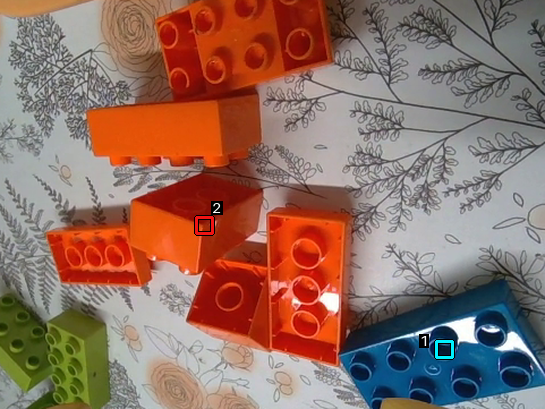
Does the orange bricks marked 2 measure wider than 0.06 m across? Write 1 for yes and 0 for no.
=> 0
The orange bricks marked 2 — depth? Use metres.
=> About 0.151 m
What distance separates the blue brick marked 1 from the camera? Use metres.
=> About 0.151 m
